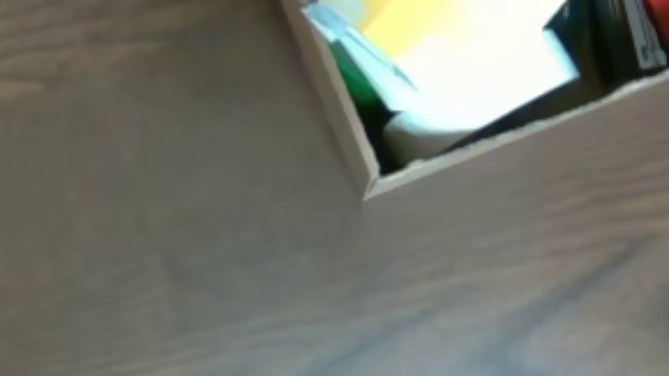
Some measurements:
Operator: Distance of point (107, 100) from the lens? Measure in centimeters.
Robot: 40.8 centimeters
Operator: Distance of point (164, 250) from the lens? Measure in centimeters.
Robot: 39.9 centimeters
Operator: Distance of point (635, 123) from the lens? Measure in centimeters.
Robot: 40.9 centimeters
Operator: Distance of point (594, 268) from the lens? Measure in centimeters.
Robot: 40.0 centimeters
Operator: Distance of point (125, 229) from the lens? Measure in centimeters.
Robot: 40.0 centimeters
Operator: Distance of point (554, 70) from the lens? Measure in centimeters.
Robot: 32.4 centimeters
